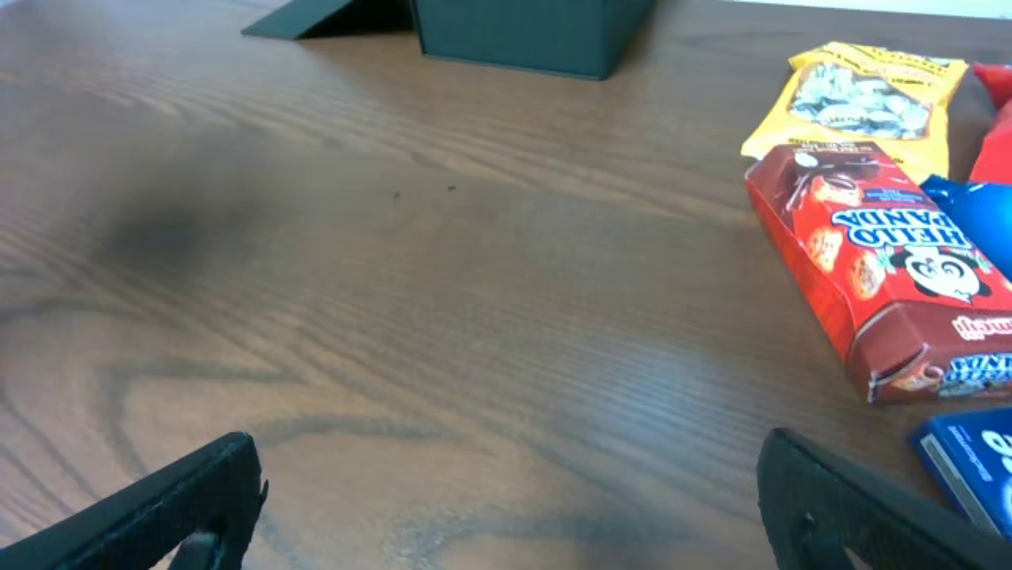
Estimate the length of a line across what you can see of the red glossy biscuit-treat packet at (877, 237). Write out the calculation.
Real span ≈ 13.8 cm
Edges: (824, 145), (968, 395)
Span in the image = √((968 - 824)² + (395 - 145)²) = 289 px
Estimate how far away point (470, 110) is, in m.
0.420
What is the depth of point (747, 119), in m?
0.380
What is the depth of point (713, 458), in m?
0.218
